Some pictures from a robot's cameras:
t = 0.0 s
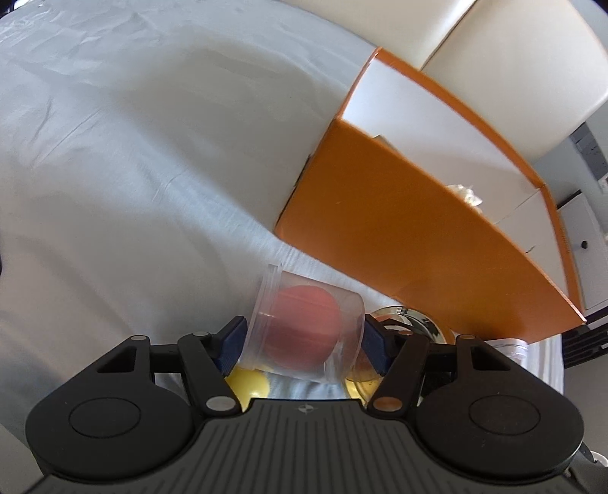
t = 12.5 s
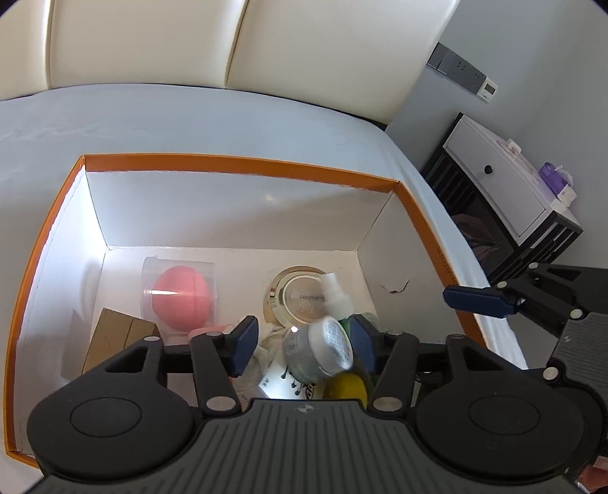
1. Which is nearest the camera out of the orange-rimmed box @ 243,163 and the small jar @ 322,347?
the small jar
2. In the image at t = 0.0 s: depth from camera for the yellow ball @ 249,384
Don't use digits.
fourteen centimetres
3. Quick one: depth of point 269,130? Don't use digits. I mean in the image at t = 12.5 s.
forty-seven centimetres
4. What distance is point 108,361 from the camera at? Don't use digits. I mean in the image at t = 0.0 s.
seven centimetres
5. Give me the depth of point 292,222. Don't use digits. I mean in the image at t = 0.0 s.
nineteen centimetres
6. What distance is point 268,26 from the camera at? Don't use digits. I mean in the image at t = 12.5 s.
forty-four centimetres
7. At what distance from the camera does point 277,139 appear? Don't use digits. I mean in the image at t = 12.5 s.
forty-six centimetres
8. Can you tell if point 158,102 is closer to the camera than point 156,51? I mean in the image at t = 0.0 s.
yep
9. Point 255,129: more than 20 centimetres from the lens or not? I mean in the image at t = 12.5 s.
yep
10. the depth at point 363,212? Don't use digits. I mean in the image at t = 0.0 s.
sixteen centimetres
